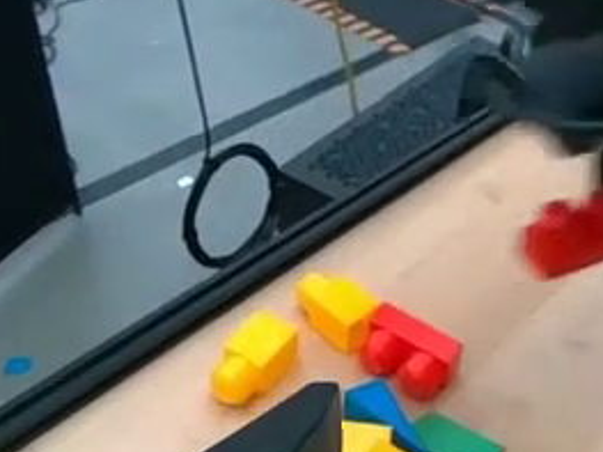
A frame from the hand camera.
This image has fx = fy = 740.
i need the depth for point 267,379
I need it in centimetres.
It's roughly 47 centimetres from the lens.
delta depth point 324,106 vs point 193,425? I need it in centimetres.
Roughly 178 centimetres farther from the camera.
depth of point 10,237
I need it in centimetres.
I'd say 172 centimetres.
